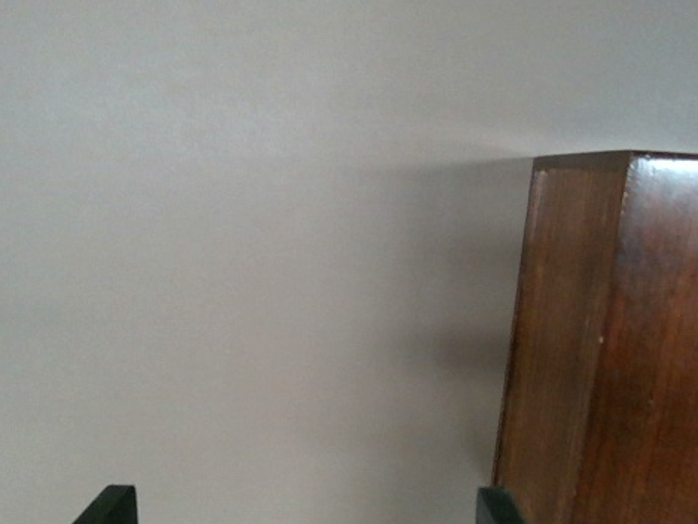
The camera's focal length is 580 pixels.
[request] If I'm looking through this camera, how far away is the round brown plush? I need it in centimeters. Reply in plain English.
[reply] No round brown plush in view, so I can't say.
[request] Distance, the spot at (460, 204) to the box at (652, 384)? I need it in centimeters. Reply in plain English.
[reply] Somewhere around 25.2cm.
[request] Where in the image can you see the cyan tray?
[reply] I don't see the cyan tray anywhere in the frame.
